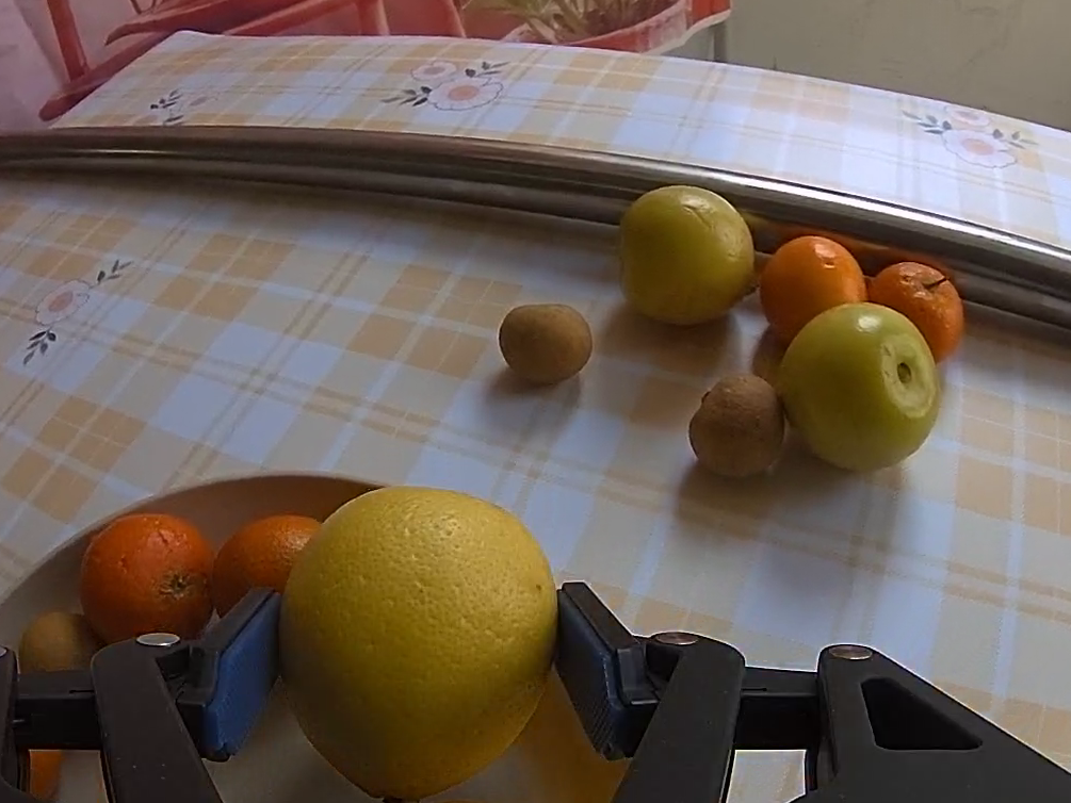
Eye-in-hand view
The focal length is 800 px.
Q1. If the only one of the loose fruits and the lemon left unmoved is the one nearest the lens, is the loose fruits left unmoved?
A1. No

Q2. If a scanner moves across this frame right to left, which of the lemon or the loose fruits gets scanned earlier?
A2. The loose fruits

Q3. Leave the leftmost of the two items and take the other. Which one gets taken, the lemon or the loose fruits?
A3. The loose fruits

Q4. Picture a shutter sliding up over the image from the bottom. Which gets covered first: the loose fruits or the lemon?
A4. The lemon

Q5. Treating the image as a 2D array with row 0 at the bottom, is the lemon in a higher-numbered row than the loose fruits?
A5. No

